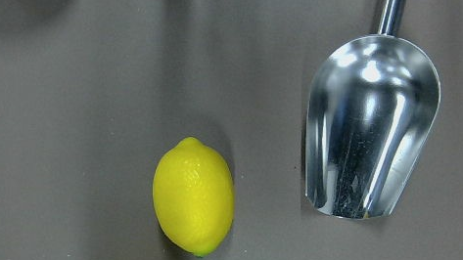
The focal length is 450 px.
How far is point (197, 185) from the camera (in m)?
0.336
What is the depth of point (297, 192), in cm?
38.8
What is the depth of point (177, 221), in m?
0.338
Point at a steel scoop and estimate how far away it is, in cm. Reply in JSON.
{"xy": [376, 89], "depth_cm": 35.2}
